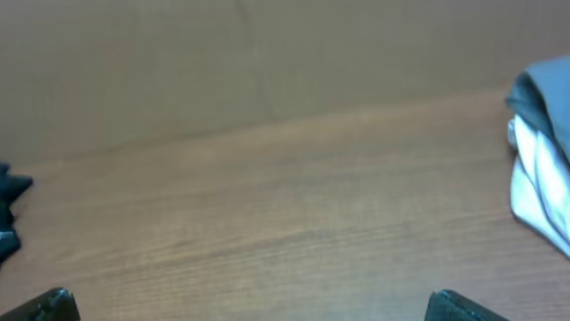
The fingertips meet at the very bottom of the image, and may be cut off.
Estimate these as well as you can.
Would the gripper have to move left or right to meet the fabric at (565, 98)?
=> right
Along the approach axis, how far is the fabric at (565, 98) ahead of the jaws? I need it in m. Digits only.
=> 0.269
